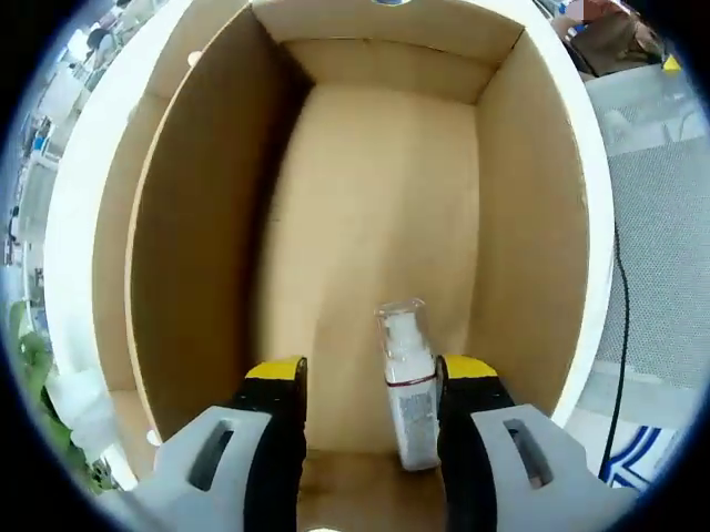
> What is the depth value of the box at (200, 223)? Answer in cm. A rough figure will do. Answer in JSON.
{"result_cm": 9}
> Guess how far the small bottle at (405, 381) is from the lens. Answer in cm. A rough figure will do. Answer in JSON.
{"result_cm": 9}
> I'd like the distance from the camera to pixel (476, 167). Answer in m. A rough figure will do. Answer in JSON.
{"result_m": 0.14}
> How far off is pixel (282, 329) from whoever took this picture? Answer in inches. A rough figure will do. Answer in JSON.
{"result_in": 5}
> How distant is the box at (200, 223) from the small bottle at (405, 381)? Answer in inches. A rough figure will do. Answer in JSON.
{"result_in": 5}
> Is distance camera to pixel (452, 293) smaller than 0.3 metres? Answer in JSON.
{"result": true}
